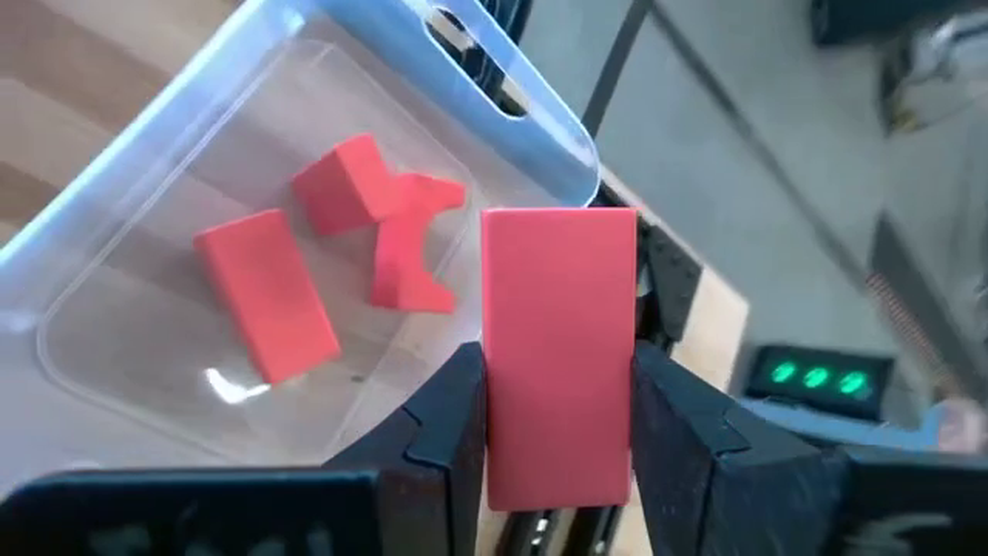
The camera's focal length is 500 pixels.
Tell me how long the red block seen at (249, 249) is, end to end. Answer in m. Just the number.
0.061
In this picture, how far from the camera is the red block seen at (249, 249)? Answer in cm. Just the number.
18.4
